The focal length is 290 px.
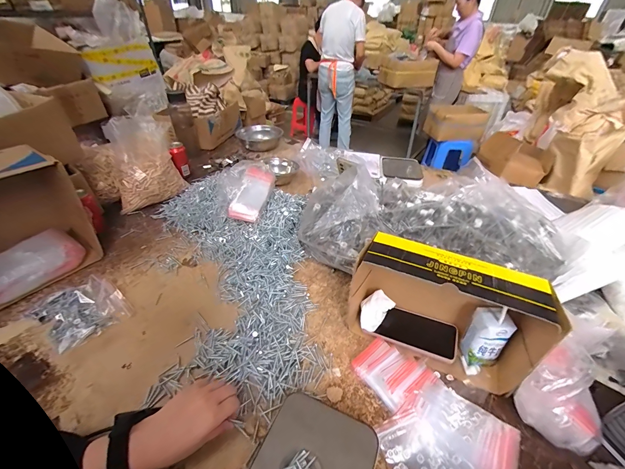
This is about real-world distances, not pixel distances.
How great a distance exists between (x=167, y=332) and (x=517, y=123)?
9.182 feet

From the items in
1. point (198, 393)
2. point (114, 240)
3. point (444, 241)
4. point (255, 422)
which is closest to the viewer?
point (198, 393)

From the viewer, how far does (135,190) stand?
2.714 ft

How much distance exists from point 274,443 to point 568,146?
2362 mm

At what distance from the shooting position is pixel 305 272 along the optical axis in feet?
2.220

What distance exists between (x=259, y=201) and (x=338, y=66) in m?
2.337

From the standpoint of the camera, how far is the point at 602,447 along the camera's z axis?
1.348 ft

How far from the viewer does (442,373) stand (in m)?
0.489

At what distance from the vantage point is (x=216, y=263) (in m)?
0.677

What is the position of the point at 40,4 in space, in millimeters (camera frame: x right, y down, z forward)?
(-1743, -1473, 1829)

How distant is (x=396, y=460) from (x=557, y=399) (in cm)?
22.6

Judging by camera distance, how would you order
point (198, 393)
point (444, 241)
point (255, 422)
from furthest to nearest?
1. point (444, 241)
2. point (255, 422)
3. point (198, 393)

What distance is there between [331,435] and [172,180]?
31.67 inches

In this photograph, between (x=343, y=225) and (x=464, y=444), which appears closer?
(x=464, y=444)

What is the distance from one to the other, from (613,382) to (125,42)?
1.828 m

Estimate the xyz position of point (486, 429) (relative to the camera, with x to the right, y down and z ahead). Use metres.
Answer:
(0.251, 0.281, 0.411)

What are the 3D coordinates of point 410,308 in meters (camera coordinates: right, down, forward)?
(0.193, 0.145, 0.560)

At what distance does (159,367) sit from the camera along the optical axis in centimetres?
48.2

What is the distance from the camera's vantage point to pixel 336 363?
1.645 feet

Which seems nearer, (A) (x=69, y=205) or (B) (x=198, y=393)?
(B) (x=198, y=393)

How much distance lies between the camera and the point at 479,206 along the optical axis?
0.658 meters

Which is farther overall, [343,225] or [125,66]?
[125,66]

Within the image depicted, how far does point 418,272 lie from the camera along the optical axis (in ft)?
1.420
